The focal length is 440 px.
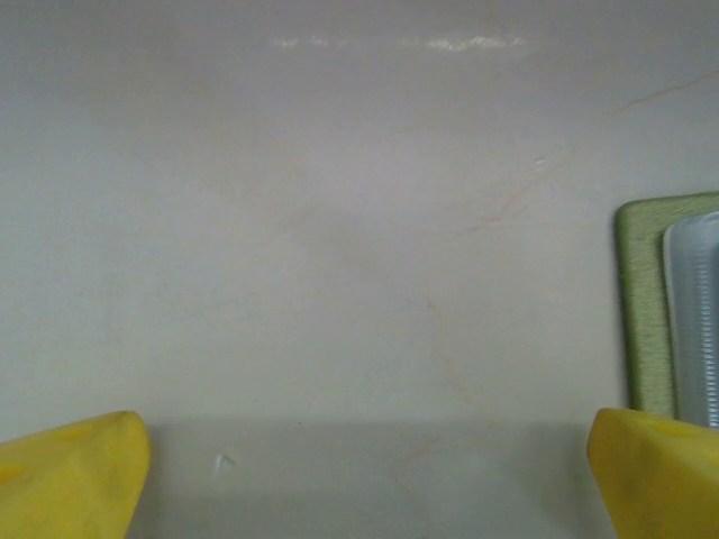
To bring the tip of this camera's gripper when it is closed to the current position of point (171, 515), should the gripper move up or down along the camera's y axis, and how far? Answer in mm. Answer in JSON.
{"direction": "down", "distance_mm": 23}

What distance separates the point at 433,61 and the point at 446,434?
3.40 inches

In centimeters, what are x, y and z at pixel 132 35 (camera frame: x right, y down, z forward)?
(-5.3, -5.4, 10.1)

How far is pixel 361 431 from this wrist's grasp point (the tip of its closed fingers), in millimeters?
9

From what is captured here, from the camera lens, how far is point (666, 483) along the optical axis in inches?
2.76

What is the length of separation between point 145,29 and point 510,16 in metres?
0.085

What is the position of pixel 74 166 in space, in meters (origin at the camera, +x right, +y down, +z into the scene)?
(-0.066, -0.024, 0.101)

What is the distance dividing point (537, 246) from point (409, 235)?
0.030 meters

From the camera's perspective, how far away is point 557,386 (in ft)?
0.335

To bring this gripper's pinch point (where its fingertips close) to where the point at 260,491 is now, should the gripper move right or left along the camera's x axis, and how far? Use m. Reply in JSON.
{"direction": "left", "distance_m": 0.025}

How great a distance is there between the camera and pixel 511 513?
103 millimetres

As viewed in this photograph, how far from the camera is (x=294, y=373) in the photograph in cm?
10.2

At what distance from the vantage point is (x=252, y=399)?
102mm

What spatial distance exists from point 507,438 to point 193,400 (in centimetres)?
7.3

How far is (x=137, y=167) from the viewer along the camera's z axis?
0.101 m

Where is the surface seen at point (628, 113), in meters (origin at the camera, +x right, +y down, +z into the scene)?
(0.063, -0.036, 0.102)

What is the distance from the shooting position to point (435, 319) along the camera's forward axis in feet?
0.335

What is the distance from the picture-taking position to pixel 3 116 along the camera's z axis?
0.332 ft

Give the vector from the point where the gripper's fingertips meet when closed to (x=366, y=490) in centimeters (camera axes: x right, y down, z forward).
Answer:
(0.0, 1.7, 0.9)

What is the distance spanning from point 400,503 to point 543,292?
59 mm

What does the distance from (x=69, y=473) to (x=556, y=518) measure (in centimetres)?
10.2

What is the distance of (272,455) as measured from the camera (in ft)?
0.335
